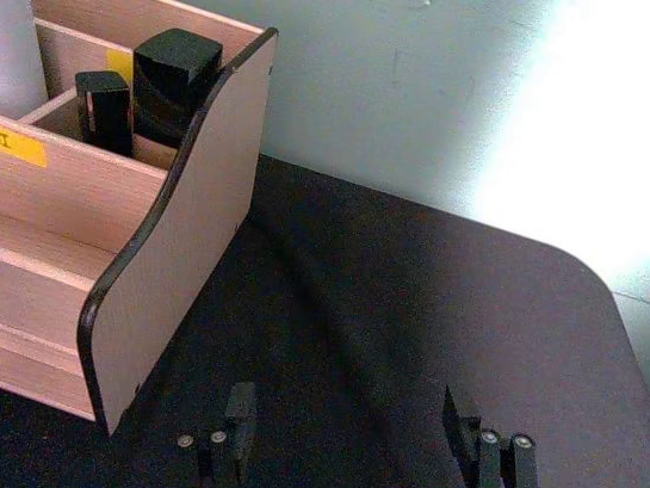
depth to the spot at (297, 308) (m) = 0.300
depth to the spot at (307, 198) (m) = 0.386
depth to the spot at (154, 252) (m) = 0.198
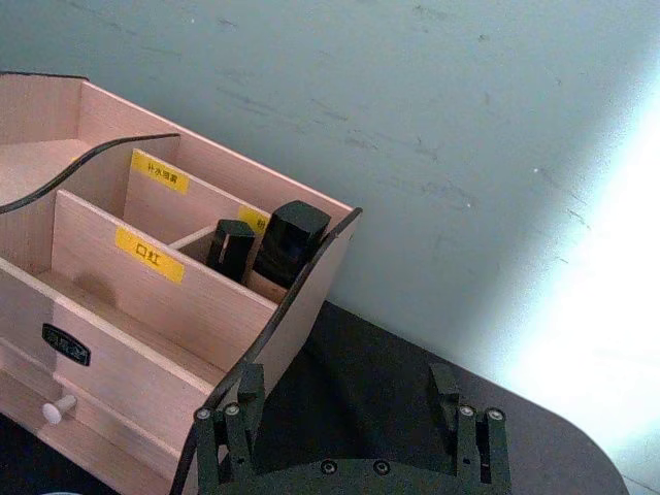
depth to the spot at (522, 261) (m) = 0.387
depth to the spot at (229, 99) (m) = 0.409
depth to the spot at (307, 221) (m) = 0.235
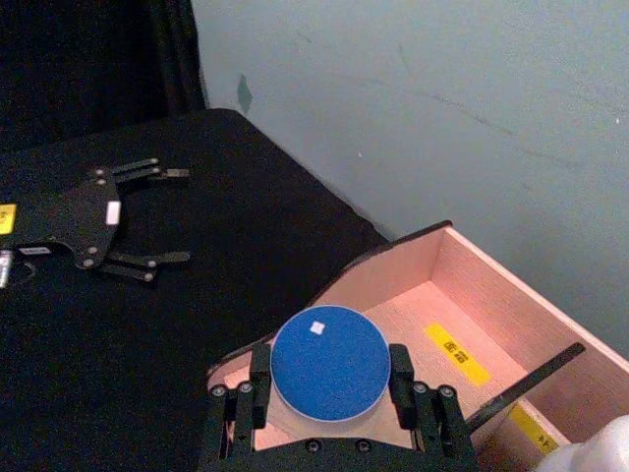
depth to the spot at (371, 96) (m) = 0.417
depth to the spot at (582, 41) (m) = 0.234
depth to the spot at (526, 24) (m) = 0.257
